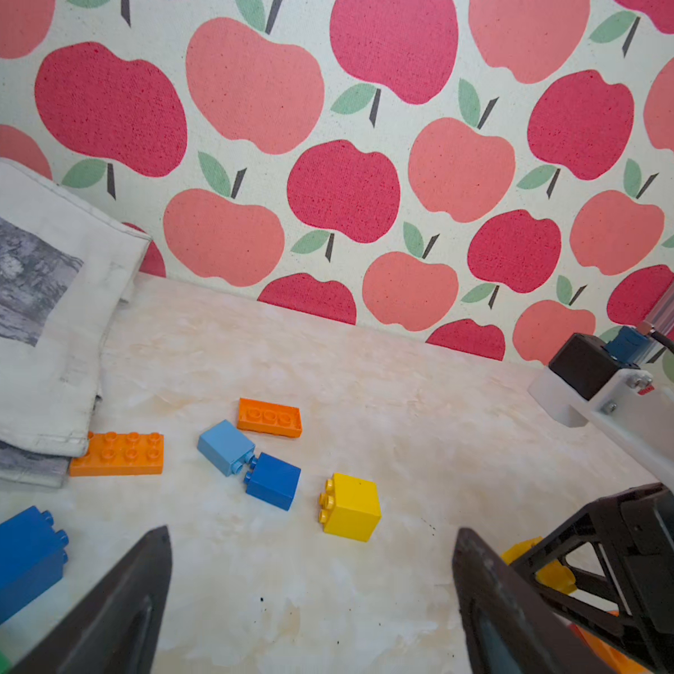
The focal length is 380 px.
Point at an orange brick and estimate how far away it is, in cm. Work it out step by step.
Pixel: (118, 455)
Endpoints: (116, 433), (117, 474)
Apparent size = √((117 − 116)² + (474 − 433)²) = 41 px
True size ≈ 3.2 cm
Depth = focal length × true size ÷ apparent size = 380 × 3.2 ÷ 41 = 29.7 cm
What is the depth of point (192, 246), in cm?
59.4
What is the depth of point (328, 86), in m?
0.529
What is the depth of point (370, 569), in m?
0.293
